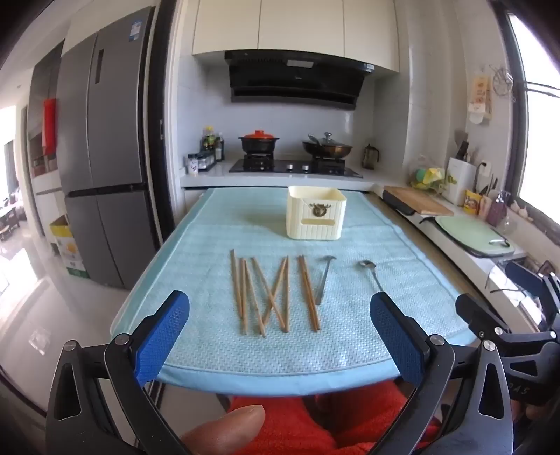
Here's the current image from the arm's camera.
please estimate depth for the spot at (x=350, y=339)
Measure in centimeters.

Depth: 32.2 cm.

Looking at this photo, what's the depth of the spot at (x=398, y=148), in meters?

1.137 m.

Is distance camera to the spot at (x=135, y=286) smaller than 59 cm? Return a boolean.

True

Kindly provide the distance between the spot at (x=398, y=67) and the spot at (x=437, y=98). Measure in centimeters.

Around 31.8 cm.

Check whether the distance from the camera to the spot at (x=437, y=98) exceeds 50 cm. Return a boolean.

True

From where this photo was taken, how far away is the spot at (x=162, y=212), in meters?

Estimated at 1.030 m.

